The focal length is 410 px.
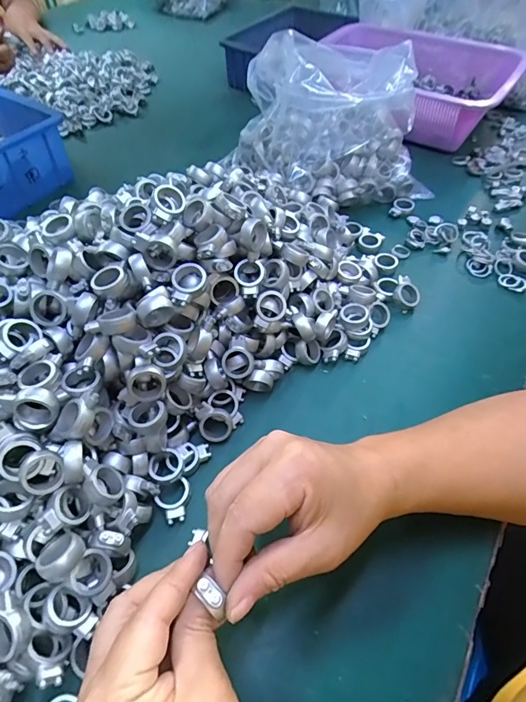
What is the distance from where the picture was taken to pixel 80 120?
66.3 centimetres

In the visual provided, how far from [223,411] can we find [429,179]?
1.370 feet

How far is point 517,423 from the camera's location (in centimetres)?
27.1

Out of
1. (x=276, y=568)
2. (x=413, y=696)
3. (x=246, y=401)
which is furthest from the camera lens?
(x=246, y=401)

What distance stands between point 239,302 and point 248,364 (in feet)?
0.174

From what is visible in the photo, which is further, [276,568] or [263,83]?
[263,83]

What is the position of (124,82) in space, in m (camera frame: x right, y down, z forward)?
(-0.244, -0.475, 0.733)

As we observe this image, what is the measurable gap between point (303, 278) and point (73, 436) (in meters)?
0.233

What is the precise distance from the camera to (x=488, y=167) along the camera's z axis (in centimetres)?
53.9

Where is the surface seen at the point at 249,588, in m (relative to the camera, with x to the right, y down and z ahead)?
(-0.006, 0.116, 0.203)

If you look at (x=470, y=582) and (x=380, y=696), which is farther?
(x=470, y=582)

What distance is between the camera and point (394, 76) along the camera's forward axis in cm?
42.5

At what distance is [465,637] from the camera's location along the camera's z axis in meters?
0.257

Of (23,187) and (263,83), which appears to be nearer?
(263,83)

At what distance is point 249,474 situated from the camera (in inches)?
8.57

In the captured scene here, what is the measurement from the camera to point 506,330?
1.312 ft

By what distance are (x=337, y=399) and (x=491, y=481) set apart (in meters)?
0.135

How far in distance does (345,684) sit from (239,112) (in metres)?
0.707

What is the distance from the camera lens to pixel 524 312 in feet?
1.354

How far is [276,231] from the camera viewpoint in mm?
373

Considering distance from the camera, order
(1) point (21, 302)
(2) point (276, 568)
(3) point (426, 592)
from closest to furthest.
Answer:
1. (2) point (276, 568)
2. (3) point (426, 592)
3. (1) point (21, 302)

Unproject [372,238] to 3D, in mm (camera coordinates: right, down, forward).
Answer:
(126, -129, 475)

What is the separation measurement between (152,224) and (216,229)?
0.050 m
